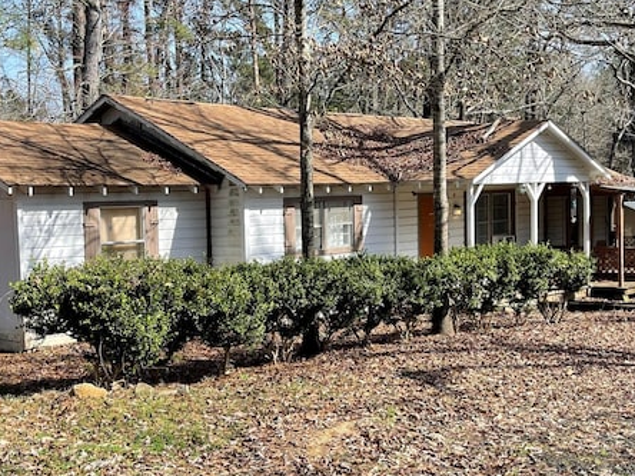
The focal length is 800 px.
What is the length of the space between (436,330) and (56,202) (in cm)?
636

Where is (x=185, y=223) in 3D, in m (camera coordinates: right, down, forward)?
(-2.42, -0.26, 14.49)

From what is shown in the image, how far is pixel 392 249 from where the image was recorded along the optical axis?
17.3 m

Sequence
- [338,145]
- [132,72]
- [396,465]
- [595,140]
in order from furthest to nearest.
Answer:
[595,140] > [132,72] > [338,145] > [396,465]

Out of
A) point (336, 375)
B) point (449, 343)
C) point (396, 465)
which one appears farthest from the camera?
point (449, 343)

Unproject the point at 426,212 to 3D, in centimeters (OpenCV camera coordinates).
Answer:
(253, -59, 1851)

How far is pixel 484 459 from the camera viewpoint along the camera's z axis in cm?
663

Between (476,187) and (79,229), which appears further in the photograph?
(476,187)

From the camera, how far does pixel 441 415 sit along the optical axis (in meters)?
7.91

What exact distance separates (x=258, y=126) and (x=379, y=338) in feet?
24.2

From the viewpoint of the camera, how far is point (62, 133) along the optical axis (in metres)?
15.0

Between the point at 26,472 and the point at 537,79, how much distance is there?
12.3 meters

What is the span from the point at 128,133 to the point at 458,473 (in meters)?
11.7

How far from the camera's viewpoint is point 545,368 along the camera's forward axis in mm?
10068

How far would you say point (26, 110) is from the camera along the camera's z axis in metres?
29.1

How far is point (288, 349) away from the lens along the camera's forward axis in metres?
10.6

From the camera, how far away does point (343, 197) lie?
16192 millimetres

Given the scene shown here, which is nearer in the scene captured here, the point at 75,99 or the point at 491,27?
the point at 491,27

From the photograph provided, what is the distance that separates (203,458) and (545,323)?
28.0 ft

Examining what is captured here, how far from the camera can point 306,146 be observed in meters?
11.6

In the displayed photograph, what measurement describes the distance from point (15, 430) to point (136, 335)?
70.2 inches

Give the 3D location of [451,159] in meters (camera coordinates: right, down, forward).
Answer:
(3.02, -1.77, 18.16)

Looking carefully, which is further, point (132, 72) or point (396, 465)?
point (132, 72)
